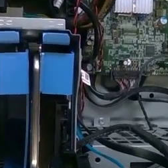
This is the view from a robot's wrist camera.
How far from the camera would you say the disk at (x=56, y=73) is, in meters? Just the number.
0.167
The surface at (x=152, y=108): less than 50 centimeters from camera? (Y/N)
Y
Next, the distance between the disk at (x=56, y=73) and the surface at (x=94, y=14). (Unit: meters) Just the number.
0.092
